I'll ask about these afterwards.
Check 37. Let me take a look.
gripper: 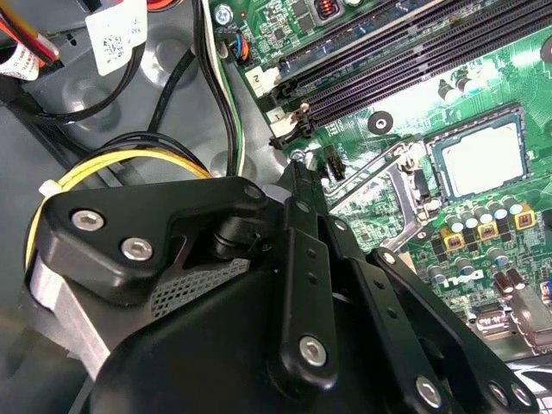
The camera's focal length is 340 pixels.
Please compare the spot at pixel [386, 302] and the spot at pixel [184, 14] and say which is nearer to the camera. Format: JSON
{"answer": "spot at pixel [386, 302]"}
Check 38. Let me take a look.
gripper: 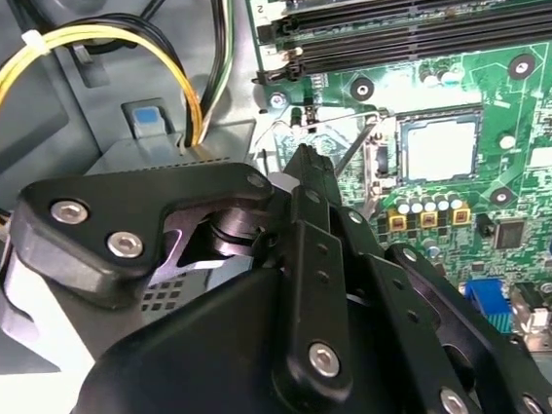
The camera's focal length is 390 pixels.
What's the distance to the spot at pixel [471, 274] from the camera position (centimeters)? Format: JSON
{"answer_cm": 25.7}
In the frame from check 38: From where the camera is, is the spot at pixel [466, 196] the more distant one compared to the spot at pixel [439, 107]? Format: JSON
{"answer": true}
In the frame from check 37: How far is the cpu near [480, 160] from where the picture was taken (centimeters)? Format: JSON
{"answer_cm": 16.4}
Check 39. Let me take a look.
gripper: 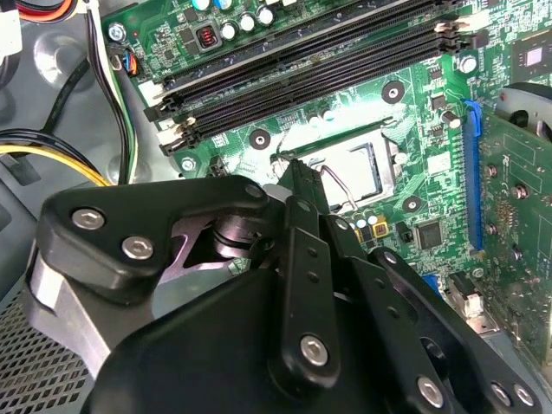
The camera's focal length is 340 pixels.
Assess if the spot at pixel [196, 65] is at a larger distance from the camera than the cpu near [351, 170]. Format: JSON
{"answer": false}
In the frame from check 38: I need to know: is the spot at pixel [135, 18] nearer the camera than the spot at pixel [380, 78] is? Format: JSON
{"answer": true}
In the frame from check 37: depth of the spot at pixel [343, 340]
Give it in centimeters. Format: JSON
{"answer_cm": 7.9}
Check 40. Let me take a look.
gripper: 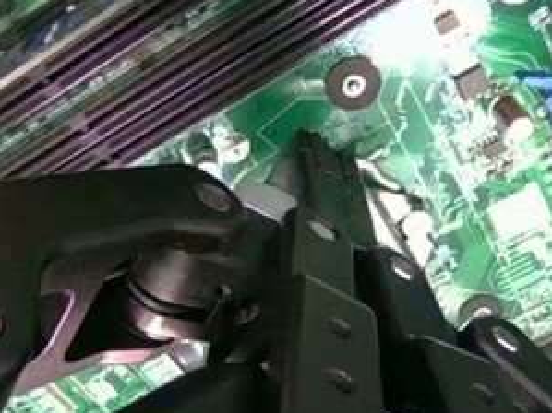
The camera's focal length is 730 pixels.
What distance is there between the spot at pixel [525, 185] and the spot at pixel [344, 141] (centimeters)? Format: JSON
{"answer_cm": 4.7}
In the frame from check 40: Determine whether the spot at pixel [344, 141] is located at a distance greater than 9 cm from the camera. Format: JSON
{"answer": true}
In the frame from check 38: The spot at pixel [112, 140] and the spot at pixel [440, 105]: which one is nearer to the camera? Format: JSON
{"answer": "spot at pixel [440, 105]"}
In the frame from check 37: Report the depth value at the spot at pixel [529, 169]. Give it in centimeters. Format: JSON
{"answer_cm": 16.8}
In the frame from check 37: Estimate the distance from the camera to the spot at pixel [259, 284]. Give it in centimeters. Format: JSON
{"answer_cm": 8.3}
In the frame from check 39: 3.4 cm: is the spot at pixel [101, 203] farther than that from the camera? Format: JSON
{"answer": true}
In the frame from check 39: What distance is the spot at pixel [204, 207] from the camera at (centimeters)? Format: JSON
{"answer_cm": 9.6}
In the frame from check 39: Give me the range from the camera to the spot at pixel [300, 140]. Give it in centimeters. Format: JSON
{"answer_cm": 19.2}
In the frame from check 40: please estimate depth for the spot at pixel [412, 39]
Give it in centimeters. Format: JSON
{"answer_cm": 15.6}
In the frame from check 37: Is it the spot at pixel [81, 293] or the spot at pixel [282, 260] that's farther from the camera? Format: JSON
{"answer": "spot at pixel [282, 260]"}
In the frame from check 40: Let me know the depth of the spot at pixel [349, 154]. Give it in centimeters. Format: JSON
{"answer_cm": 16.4}
